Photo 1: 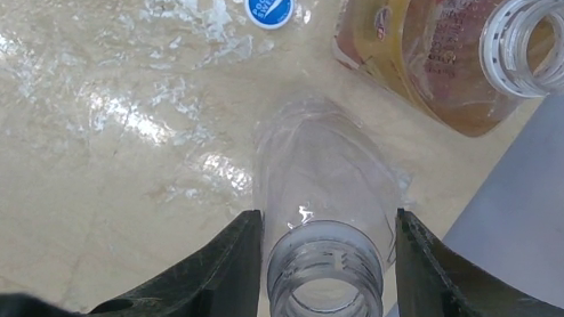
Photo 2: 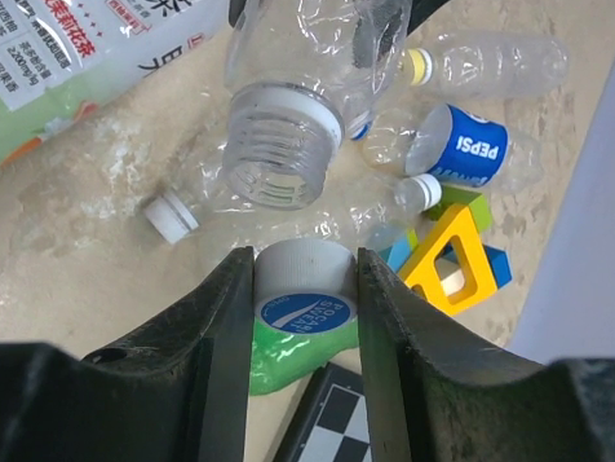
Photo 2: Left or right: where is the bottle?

left

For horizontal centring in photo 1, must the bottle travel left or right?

left

